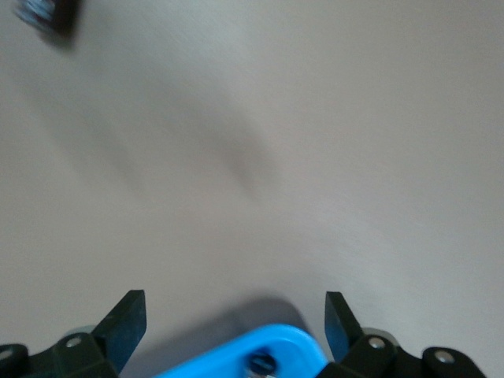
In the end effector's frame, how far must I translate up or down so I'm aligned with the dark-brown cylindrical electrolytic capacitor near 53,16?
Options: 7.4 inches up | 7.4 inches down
7.4 inches up
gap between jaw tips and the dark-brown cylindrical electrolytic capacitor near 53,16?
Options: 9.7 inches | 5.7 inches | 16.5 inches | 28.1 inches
9.7 inches
